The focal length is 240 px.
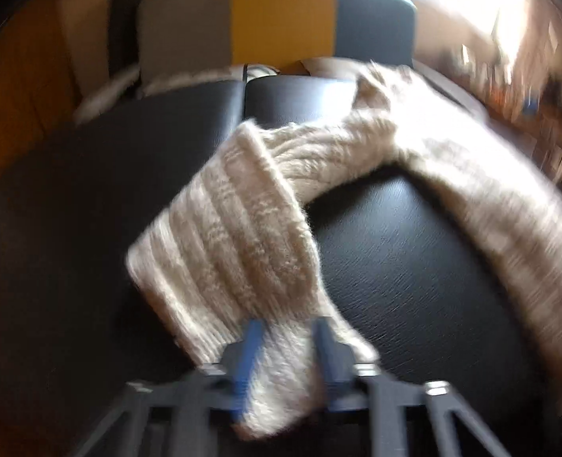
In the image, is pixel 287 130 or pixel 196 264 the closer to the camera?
pixel 196 264

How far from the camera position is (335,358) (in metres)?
0.072

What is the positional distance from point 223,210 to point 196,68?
951mm

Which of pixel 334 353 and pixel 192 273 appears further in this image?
pixel 192 273

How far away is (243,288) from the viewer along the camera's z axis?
0.109 meters

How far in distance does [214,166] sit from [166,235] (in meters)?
0.045

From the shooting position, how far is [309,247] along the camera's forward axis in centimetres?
10.9

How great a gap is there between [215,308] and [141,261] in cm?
4.8

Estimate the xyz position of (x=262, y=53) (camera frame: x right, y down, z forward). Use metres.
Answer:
(-0.075, -0.677, 0.761)

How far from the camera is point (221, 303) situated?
0.108 meters

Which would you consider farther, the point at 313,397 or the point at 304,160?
the point at 304,160

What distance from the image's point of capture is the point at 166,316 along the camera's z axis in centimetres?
10.4

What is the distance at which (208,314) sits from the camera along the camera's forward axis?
0.107 meters

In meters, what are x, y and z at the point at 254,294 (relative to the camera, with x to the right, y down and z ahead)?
(-0.012, 0.030, 0.108)

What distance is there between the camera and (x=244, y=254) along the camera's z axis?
11.0 cm

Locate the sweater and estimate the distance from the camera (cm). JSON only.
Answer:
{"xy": [245, 235], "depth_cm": 11.1}

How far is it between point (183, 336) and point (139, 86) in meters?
1.042

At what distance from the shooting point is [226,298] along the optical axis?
0.109 m
